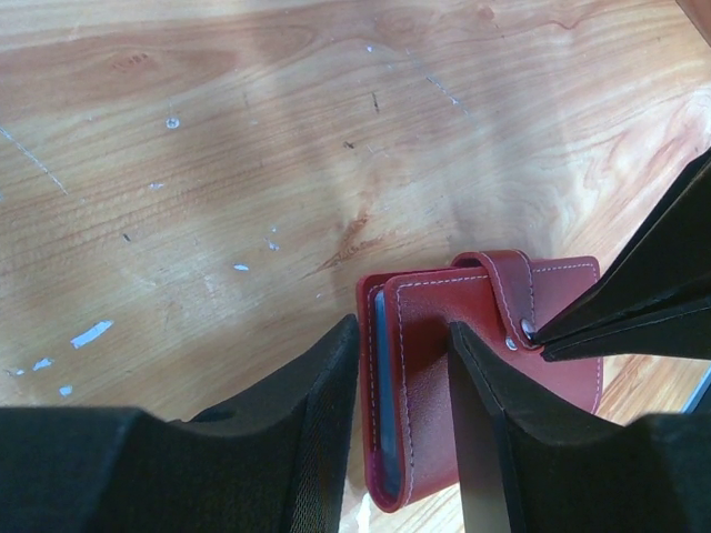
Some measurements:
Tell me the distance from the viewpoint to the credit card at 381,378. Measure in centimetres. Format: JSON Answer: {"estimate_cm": 14.5}
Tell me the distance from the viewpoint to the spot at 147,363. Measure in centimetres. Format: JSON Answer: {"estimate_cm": 12.2}
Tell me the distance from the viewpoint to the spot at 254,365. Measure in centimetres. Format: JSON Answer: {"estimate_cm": 13.7}
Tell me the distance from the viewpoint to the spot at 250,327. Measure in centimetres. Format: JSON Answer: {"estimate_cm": 13.6}
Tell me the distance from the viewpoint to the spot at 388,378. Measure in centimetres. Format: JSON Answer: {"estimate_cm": 14.2}
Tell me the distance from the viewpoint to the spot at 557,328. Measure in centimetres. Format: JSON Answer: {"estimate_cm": 14.2}
